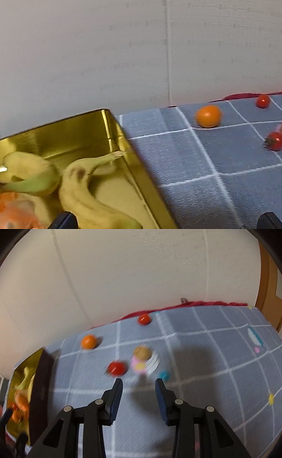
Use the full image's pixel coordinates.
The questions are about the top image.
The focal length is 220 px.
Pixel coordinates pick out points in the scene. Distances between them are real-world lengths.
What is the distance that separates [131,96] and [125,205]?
25.3 centimetres

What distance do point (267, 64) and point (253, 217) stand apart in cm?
37.5

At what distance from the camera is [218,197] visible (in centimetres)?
20.6

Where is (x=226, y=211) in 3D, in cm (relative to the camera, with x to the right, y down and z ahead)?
(8.5, 9.6, 18.6)

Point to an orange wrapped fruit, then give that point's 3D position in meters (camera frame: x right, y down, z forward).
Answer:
(14, 226), at (-0.111, 0.086, 0.140)

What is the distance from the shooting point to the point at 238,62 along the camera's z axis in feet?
1.366

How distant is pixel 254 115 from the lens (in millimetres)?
353

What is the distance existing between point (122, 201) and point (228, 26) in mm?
369

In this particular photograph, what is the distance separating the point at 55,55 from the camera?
371mm

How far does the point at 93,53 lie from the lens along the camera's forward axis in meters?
0.381

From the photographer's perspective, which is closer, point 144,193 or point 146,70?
point 144,193

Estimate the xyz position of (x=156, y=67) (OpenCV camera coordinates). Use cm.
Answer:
(2.8, -9.0, 40.8)

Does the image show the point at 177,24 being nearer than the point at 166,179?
No

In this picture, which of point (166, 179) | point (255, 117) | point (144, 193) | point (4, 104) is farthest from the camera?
point (4, 104)

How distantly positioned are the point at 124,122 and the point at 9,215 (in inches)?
9.80

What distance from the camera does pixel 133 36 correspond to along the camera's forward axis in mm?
375

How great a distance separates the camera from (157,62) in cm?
40.3

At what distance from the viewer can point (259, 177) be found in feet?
0.725
